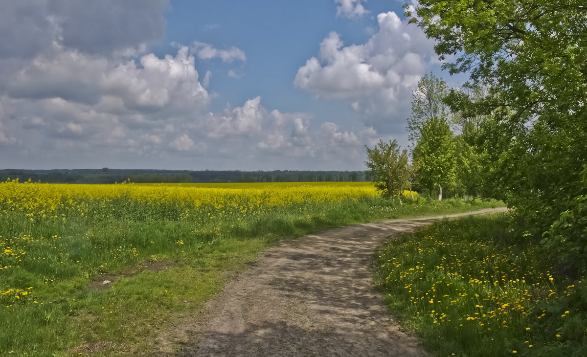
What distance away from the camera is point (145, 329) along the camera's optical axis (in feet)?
18.9

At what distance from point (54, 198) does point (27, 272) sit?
844 cm

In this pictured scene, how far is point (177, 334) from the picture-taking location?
222 inches

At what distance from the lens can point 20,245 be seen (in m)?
9.73

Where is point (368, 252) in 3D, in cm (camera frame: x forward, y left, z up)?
(1166, -240, -237)

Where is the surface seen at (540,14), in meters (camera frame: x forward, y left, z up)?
(8.84, -5.99, 3.97)

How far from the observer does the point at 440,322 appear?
5.82m

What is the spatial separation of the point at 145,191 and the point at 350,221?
11.1 metres

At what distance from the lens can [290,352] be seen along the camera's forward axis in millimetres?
4953

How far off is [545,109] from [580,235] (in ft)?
16.9

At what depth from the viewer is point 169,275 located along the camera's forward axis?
8.55 metres

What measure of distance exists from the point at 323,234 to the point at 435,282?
7991 millimetres

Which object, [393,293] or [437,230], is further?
[437,230]

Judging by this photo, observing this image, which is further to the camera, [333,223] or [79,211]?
[333,223]

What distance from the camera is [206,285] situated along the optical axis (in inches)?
319

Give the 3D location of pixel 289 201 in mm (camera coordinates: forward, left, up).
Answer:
(23172, 233, -1443)

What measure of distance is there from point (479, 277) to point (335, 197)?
20.5 metres

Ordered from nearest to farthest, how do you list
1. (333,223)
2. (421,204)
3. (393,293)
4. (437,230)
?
1. (393,293)
2. (437,230)
3. (333,223)
4. (421,204)

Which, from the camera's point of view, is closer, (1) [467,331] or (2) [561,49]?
(1) [467,331]

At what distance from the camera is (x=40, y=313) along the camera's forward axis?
6078 millimetres

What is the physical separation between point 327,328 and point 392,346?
3.48ft

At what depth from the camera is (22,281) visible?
25.1 feet

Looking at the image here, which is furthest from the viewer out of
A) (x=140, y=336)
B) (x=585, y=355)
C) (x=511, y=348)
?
(x=140, y=336)
